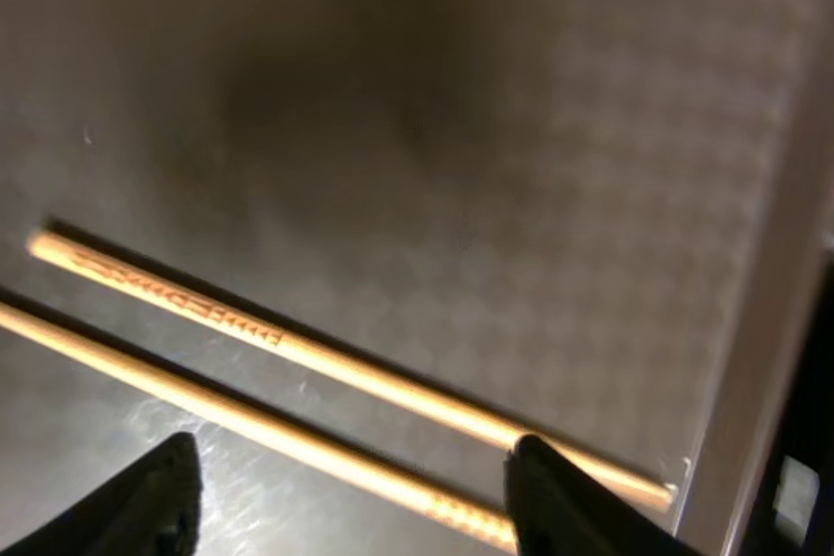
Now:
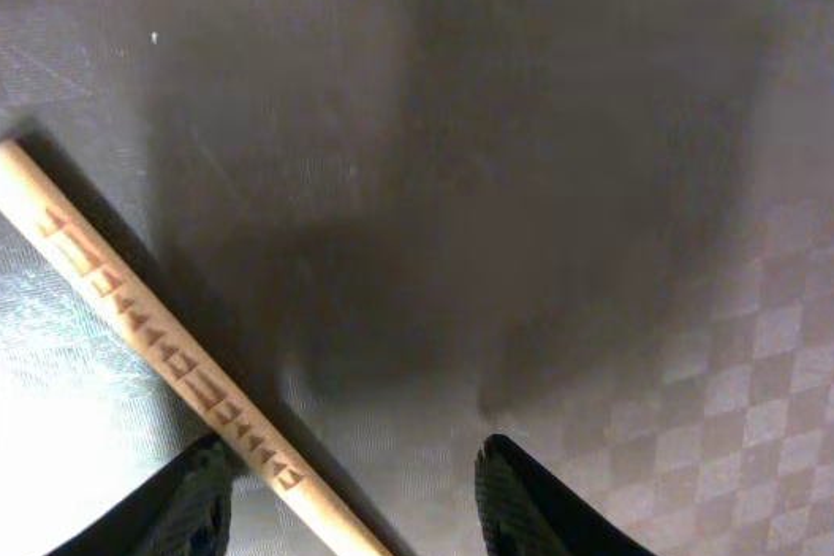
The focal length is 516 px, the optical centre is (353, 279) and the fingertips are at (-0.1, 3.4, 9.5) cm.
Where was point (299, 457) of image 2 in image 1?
[278, 327]
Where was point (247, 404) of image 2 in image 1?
[229, 308]
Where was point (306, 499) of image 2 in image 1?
[290, 347]
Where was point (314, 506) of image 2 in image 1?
[297, 348]
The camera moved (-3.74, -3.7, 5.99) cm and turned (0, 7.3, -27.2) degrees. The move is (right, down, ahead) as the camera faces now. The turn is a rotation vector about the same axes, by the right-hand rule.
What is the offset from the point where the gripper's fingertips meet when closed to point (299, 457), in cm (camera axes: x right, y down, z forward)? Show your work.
In image 1: (278, 327)
Lens distortion: small
Without the rotation = (278, 327) rotated by (0, -7.3, 27.2) degrees = (197, 272)
Shift in y = 272 − 457 = -185 px
Pixels from centre = 272 − 279 = -7 px
Depth = (focal length × move down − pixels from centre × move ahead) ÷ shift = (516 × (-3.7) − (-7) × 5.99) ÷ (-185) = (-1909.2 − (-41.93)) ÷ (-185) = -1867.27 ÷ (-185) = 10.1 cm
Right of the camera = (x − centre x) × depth ÷ focal length = (299 − 353) × 10.1 ÷ 516 = -1.1 cm
Down from the camera = (y − centre y) × depth ÷ focal length = (457 − 279) × 10.1 ÷ 516 = 3.5 cm
Offset = (right, down, depth) − fingertips = (-1.1, 3.5, 10.1) − (-0.1, 3.4, 9.5) = (-1.0, 0.1, 0.6) cm
Between the fingers? yes
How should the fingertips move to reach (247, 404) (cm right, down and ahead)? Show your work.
In image 1: (229, 308)
Lens distortion: small
Without the rotation = (229, 308) rotated by (0, -7.3, 27.2) degrees = (160, 231)
Shift in y = 231 − 404 = -173 px
Pixels from centre = 231 − 279 = -48 px
Depth = (focal length × move down − pixels from centre × move ahead) ÷ shift = (516 × (-3.7) − (-48) × 5.99) ÷ (-173) = (-1909.2 − (-287.52)) ÷ (-173) = -1621.68 ÷ (-173) = 9.4 cm
Right of the camera = (x − centre x) × depth ÷ focal length = (247 − 353) × 9.4 ÷ 516 = -1.9 cm
Down from the camera = (y − centre y) × depth ÷ focal length = (404 − 279) × 9.4 ÷ 516 = 2.3 cm
Offset = (right, down, depth) − fingertips = (-1.9, 2.3, 9.4) − (-0.1, 3.4, 9.5) = (-1.8, -1.1, -0.1) cm
Between the fingers? maybe
